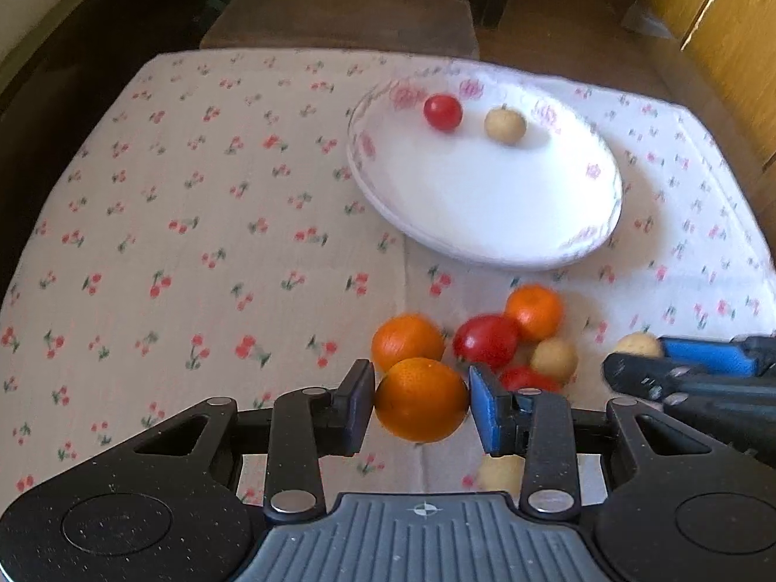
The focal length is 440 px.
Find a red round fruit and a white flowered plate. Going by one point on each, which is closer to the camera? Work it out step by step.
Red round fruit: pixel (489, 339), depth ≈ 21.3 cm
White flowered plate: pixel (537, 204), depth ≈ 29.3 cm
Depths: 21.3 < 29.3
Closer to the camera: red round fruit
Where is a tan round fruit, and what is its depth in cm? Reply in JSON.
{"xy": [554, 357], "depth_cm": 21.8}
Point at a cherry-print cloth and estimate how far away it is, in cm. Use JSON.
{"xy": [210, 249], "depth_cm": 23.6}
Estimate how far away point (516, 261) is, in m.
0.229
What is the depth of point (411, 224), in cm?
24.5
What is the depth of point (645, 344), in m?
0.185
